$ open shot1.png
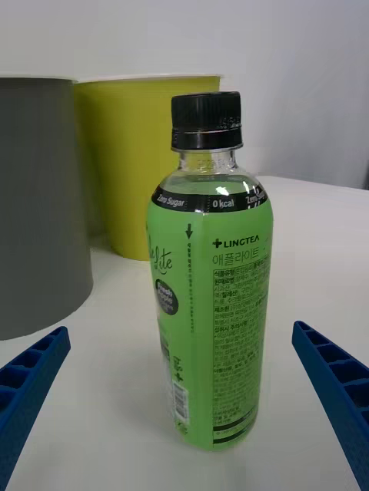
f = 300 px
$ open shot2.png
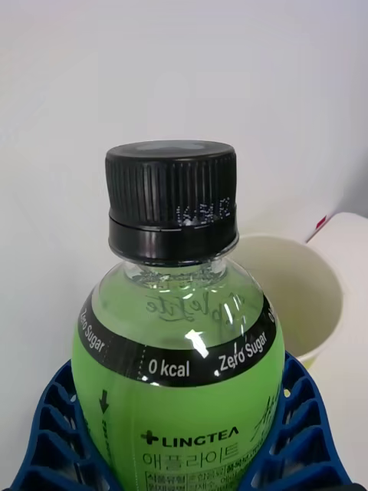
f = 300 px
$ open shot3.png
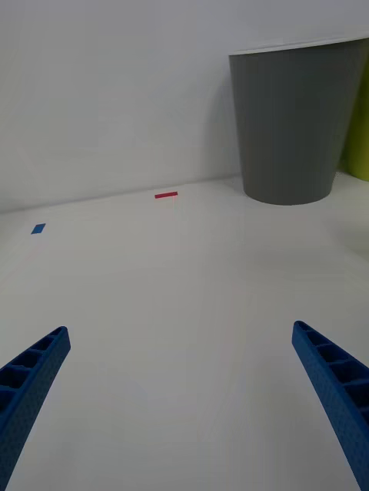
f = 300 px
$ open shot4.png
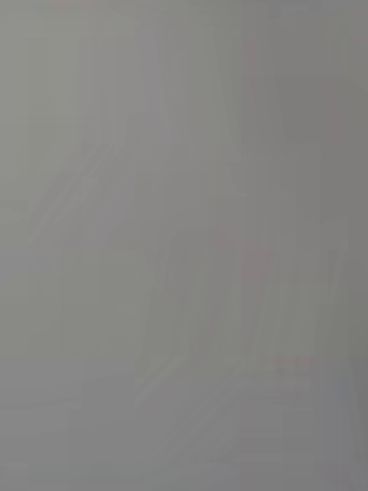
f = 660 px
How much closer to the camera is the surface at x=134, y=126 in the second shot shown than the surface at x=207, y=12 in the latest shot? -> 176mm
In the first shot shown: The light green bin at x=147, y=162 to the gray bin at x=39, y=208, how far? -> 145mm
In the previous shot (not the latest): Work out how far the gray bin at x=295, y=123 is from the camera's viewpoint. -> 423mm
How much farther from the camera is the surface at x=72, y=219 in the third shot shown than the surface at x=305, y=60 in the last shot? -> 142mm
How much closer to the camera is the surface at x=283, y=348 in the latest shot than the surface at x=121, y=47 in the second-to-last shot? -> 222mm
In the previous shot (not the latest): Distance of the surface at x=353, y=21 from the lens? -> 517mm
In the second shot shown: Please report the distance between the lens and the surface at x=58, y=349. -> 341mm
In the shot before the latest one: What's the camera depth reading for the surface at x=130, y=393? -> 241mm
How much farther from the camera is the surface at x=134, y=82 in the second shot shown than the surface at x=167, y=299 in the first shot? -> 128mm
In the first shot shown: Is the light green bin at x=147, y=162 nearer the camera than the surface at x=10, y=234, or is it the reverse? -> The surface at x=10, y=234
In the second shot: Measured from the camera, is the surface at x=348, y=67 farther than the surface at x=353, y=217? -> No
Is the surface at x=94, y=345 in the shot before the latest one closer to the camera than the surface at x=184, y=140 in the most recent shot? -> Yes
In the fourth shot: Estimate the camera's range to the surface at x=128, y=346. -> 282mm
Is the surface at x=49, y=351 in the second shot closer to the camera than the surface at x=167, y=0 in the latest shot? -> Yes
